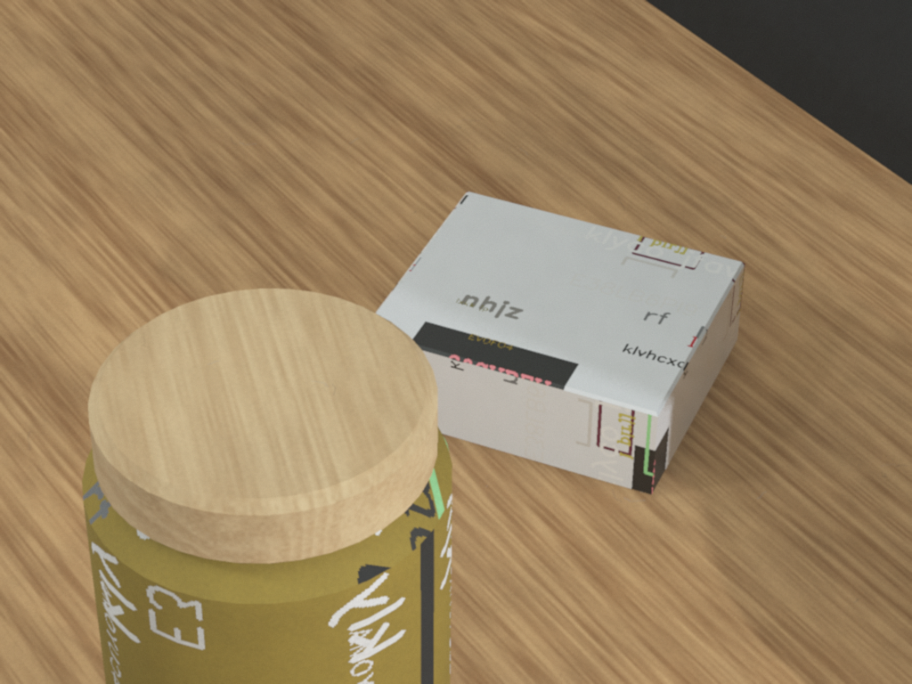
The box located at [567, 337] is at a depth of sixty-two centimetres.
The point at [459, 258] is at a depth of sixty-five centimetres.
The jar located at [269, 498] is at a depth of thirty-nine centimetres.
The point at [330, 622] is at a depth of forty-one centimetres.
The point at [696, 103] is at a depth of seventy-six centimetres.
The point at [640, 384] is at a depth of sixty-one centimetres.
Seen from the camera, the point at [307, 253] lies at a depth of seventy centimetres.
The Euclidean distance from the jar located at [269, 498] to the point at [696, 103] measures forty centimetres.
